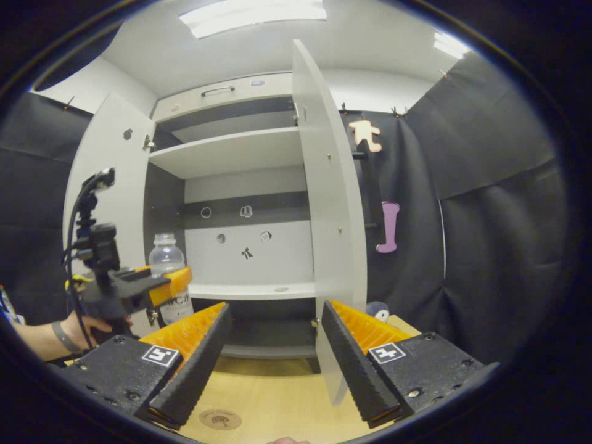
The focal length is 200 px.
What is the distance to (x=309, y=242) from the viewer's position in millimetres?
732

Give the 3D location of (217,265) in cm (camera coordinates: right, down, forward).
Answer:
(-30.4, 19.5, 72.0)

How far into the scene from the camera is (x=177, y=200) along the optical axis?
653 mm

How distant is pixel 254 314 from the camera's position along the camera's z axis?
2.405ft

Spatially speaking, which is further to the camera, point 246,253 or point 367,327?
point 246,253

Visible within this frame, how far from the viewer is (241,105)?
46.5cm

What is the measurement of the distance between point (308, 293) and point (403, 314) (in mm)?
947

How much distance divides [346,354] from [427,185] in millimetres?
1155

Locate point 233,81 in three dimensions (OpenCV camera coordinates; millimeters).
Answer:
(-175, -506, 450)

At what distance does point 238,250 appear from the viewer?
72.9cm

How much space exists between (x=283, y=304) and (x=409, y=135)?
1.24 meters

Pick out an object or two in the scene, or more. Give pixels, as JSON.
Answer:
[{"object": "coaster", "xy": [219, 419]}]

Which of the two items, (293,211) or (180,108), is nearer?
(180,108)

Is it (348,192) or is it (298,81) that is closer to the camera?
(348,192)

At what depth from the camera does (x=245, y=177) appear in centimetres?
73.0

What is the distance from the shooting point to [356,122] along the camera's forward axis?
3.229 ft

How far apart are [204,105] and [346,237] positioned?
22.25 inches

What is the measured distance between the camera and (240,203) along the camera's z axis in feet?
2.40
